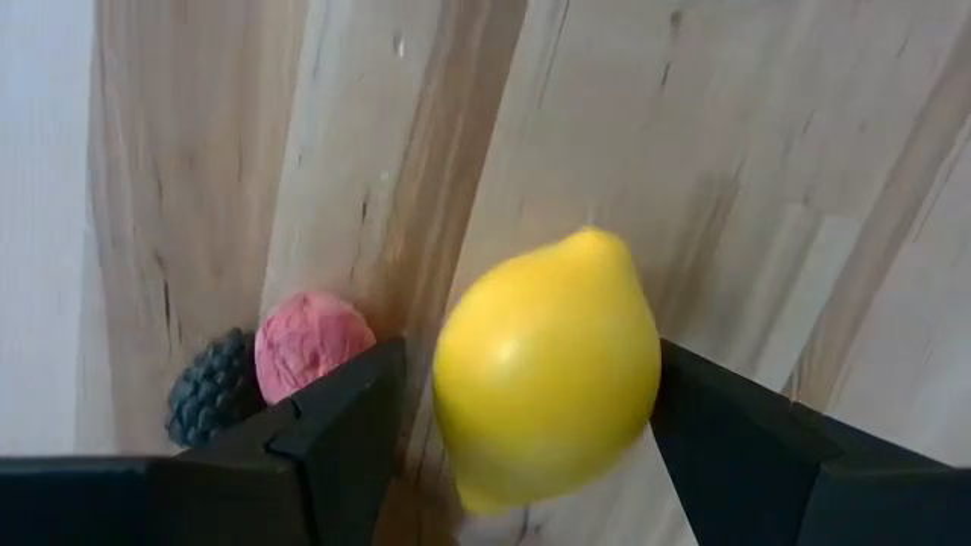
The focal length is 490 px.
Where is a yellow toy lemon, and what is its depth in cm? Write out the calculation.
Location: (548, 351)
Endpoints: (514, 257), (578, 483)
Span in pixels = √((578 - 514)² + (483 - 257)²) = 235 px
Real span ≈ 4.3 cm
Distance from the camera = focal length · real span / span in pixels = 490 · 4.3 / 235 = 9.0 cm
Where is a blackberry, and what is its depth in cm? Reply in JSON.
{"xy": [214, 395], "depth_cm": 10.8}
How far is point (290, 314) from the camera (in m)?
0.10
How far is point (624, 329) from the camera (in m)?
0.09
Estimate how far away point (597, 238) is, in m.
0.09
